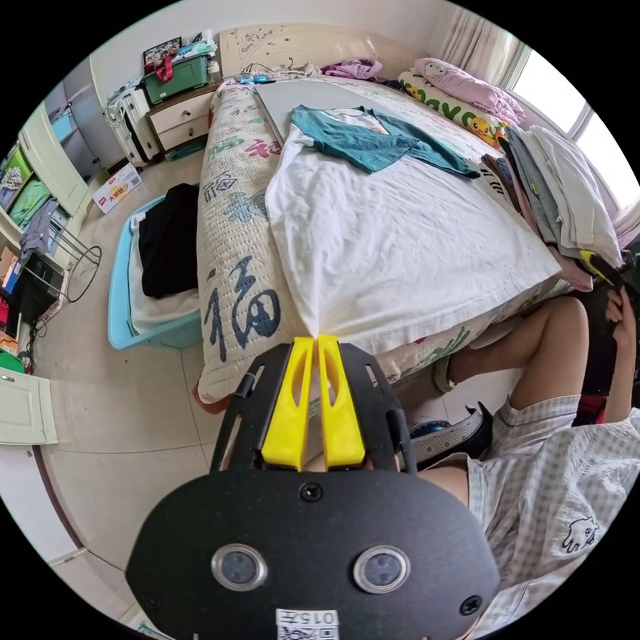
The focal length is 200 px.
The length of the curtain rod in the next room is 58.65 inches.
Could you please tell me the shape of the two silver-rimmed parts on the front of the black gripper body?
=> They are round.
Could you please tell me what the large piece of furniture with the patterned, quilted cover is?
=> It is a bed.
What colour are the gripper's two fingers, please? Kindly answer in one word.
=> Yellow
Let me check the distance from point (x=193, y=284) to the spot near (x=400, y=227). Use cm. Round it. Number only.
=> 48
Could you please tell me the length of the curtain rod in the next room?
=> The curtain rod in the next room is 58.65 inches long.
